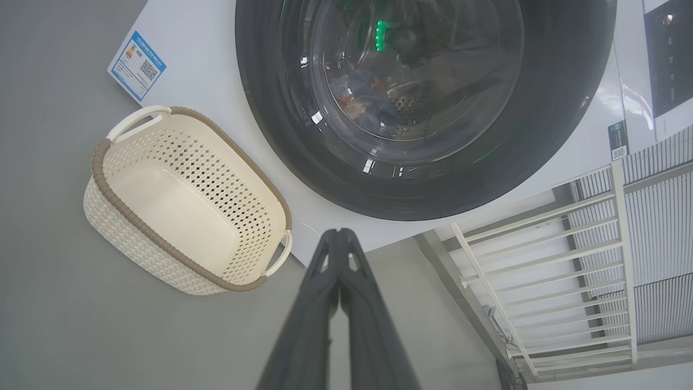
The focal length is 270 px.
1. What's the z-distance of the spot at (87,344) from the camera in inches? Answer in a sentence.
The spot at (87,344) lies at roughly 12.2 in from the camera.
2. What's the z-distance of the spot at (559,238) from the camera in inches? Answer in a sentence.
The spot at (559,238) lies at roughly 61.2 in from the camera.
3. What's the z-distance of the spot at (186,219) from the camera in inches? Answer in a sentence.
The spot at (186,219) lies at roughly 19.4 in from the camera.
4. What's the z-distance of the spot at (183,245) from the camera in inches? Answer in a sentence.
The spot at (183,245) lies at roughly 18.3 in from the camera.
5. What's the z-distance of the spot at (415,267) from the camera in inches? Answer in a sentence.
The spot at (415,267) lies at roughly 56.1 in from the camera.
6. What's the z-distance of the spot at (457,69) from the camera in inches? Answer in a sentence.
The spot at (457,69) lies at roughly 14.9 in from the camera.
